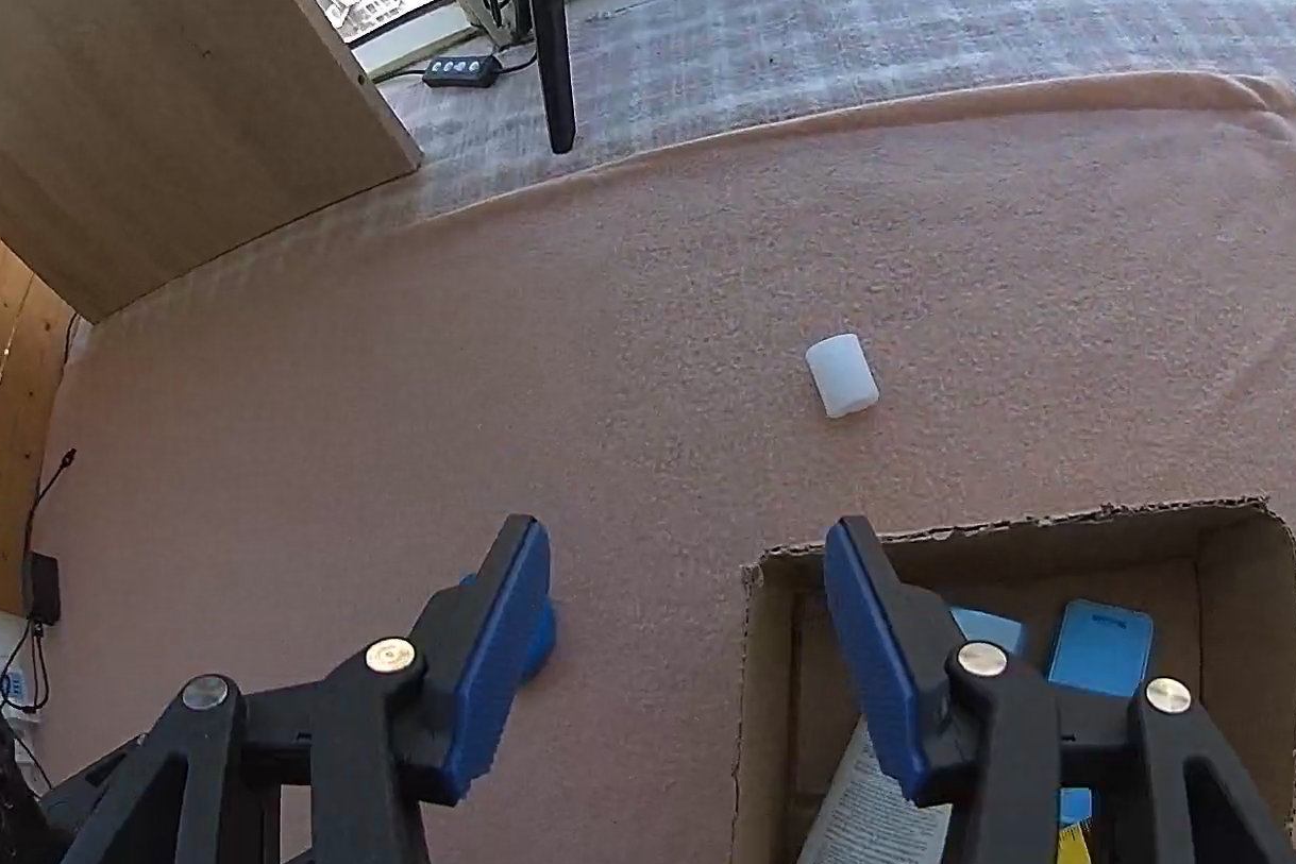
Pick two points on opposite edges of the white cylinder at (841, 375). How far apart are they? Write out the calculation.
Actual size ≈ 3.0 cm
Opposite edges: (827, 337), (856, 412)
Size in the image = √((856 − 827)² + (412 − 337)²) = 80 px
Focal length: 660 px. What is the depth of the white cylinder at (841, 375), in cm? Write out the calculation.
Distance = focal length × actual size / size in the image = 660 × 3.0 / 80 = 24.8 cm
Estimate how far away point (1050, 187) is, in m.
0.248
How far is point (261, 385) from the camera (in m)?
0.366
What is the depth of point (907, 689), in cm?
7.0
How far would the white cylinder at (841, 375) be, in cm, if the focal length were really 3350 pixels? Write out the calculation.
Distance = focal length × actual size / size in the image = 3350 × 3.0 / 80 = 125.6 cm
